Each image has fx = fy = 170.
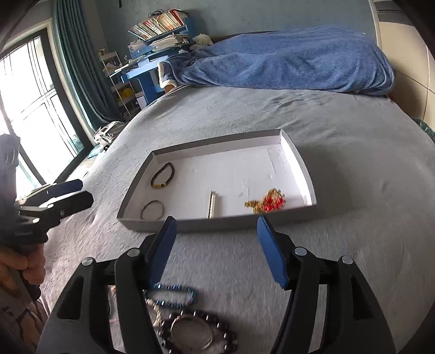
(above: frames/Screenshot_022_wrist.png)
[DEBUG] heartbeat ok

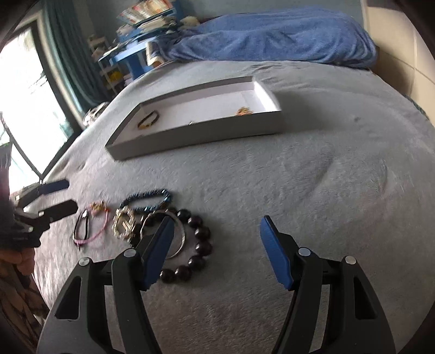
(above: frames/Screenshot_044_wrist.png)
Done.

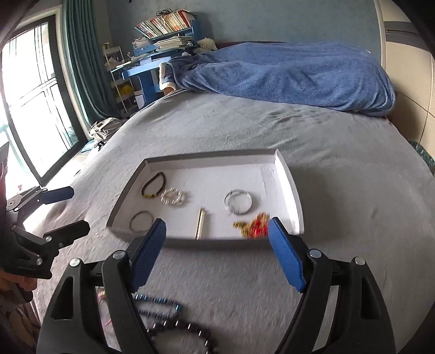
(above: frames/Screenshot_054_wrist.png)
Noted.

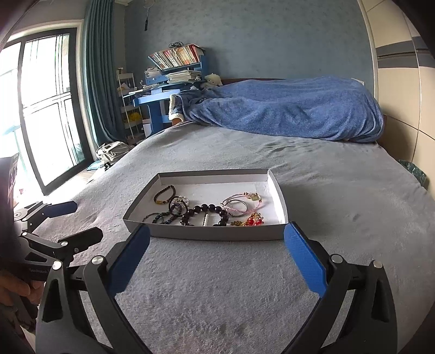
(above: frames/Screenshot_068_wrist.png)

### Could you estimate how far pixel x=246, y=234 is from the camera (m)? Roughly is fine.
Along the camera's viewing axis, pixel x=246, y=234 is 0.25 metres out.

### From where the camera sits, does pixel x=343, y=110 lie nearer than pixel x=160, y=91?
yes

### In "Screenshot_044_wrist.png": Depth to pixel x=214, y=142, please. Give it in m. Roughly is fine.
Measured from the camera, pixel x=214, y=142 is 0.24 metres away.

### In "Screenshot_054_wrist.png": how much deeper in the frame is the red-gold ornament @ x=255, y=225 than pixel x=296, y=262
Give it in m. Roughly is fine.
Along the optical axis, the red-gold ornament @ x=255, y=225 is offset behind pixel x=296, y=262 by 0.16 metres.

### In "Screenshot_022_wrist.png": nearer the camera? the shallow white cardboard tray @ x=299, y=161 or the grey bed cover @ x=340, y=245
Looking at the shallow white cardboard tray @ x=299, y=161 and the grey bed cover @ x=340, y=245, the camera sits closer to the grey bed cover.

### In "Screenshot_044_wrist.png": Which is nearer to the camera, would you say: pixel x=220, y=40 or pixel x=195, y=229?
Out of pixel x=220, y=40 and pixel x=195, y=229, closest to the camera is pixel x=195, y=229.

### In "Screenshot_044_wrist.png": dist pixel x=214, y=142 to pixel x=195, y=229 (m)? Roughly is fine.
The real-world distance between pixel x=214, y=142 and pixel x=195, y=229 is approximately 0.13 metres.

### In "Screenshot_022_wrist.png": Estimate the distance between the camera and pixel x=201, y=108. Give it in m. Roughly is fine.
The scene depth at pixel x=201, y=108 is 0.59 metres.

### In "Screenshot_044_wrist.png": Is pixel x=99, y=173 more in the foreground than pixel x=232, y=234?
no

